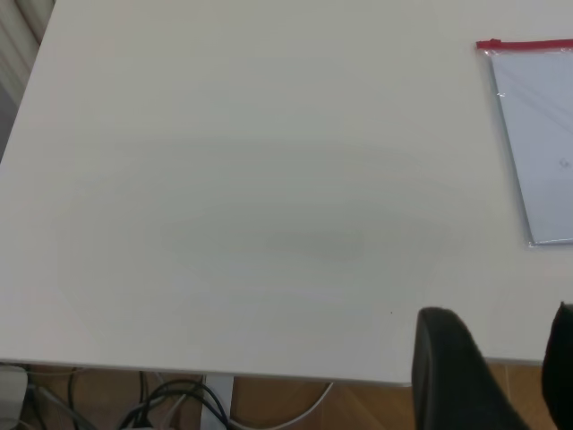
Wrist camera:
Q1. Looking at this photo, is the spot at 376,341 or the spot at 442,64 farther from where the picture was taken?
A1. spot at 442,64

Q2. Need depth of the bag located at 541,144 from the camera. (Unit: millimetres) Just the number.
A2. 534

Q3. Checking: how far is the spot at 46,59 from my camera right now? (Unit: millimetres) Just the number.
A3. 593

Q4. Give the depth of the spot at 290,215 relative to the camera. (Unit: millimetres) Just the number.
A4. 510

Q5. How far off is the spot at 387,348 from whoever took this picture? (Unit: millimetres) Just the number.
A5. 455

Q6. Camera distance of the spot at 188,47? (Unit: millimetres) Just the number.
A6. 596

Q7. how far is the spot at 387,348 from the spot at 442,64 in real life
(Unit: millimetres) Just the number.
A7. 307

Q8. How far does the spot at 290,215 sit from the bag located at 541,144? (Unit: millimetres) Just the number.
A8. 252

